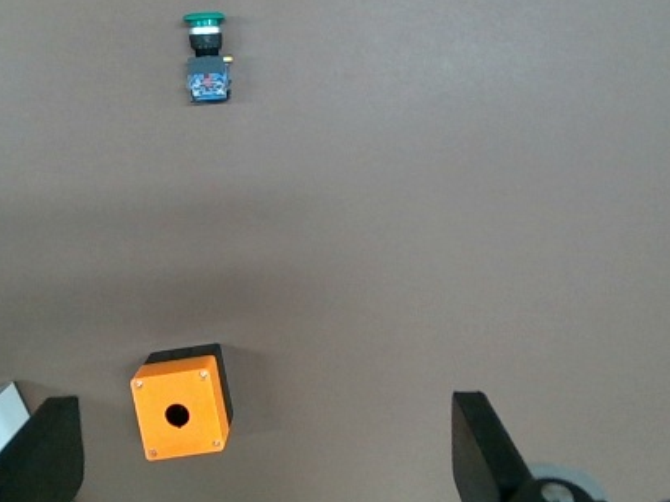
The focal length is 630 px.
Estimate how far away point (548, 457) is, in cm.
62.5
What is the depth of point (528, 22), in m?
0.58
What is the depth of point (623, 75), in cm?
58.0
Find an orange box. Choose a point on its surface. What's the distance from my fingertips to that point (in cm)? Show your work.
Where the fingertips would meet: pixel (267, 405), depth ≈ 16.4 cm
Orange box: pixel (180, 391), depth ≈ 56.0 cm
Forward = object depth - fingertip depth = 56.0 - 16.4 = 39.6 cm
Right of the fingertips ≈ -10.4 cm
Down from the fingertips ≈ 13.3 cm
Straight-line distance = √(forward² + right² + down²) = √(39.6² + (-10.4)² + 13.3²) = 43.0 cm
